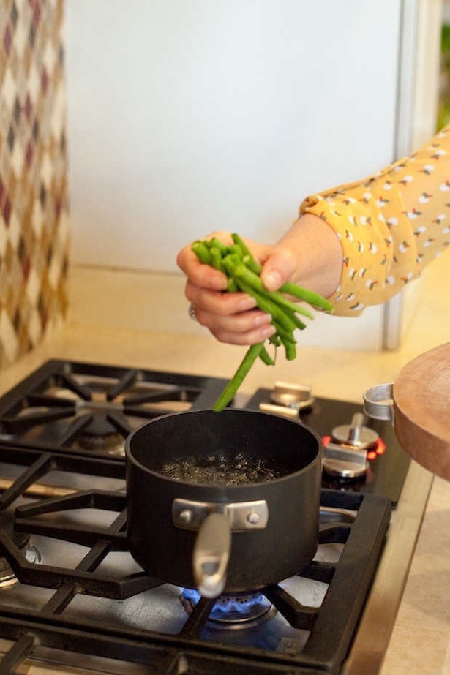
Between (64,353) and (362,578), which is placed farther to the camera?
(64,353)

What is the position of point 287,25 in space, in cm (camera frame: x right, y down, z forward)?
(9, -42, 126)

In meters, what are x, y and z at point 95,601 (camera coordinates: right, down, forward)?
(-0.10, 0.21, 0.75)

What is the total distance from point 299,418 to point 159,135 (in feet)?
1.67

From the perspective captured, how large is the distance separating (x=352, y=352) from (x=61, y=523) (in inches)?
25.9

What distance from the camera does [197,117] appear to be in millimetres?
1330

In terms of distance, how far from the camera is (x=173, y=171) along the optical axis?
1.36 m

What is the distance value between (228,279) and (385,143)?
0.62 meters

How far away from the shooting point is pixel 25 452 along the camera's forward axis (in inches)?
36.6

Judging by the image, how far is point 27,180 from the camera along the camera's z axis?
1259 millimetres

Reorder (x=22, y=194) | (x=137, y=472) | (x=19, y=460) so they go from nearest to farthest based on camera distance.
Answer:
1. (x=137, y=472)
2. (x=19, y=460)
3. (x=22, y=194)

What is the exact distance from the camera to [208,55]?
4.27 ft

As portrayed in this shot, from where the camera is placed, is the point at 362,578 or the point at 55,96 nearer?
the point at 362,578

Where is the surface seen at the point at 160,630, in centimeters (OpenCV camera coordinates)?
(-5, 22, 71)

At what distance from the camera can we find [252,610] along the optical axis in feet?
2.39

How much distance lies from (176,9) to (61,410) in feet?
1.96

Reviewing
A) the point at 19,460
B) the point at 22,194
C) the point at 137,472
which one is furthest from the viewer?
the point at 22,194

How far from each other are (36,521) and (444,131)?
665 mm

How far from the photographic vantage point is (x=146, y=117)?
1.34 meters

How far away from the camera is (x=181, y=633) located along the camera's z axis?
0.66m

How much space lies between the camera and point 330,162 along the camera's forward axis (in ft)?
4.30

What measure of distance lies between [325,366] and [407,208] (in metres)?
0.33

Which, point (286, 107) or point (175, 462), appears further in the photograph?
point (286, 107)
